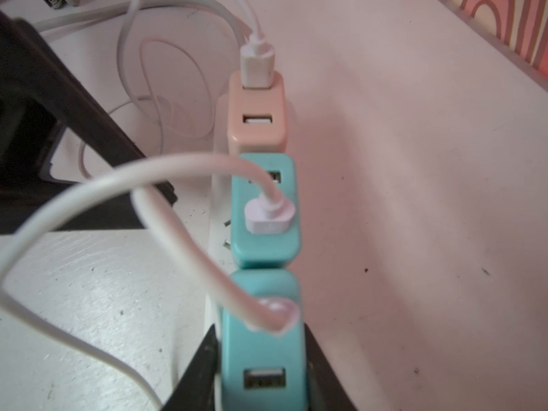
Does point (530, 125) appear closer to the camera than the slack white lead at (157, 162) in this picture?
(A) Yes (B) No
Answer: (B)
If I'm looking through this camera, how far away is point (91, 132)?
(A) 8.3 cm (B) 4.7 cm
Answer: (A)
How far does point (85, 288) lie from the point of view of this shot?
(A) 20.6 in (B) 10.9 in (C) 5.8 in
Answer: (C)
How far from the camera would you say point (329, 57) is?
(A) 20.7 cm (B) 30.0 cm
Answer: (A)
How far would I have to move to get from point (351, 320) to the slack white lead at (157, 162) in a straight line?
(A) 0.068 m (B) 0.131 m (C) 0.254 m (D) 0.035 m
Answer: (B)
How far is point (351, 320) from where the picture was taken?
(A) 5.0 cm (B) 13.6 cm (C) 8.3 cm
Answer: (B)
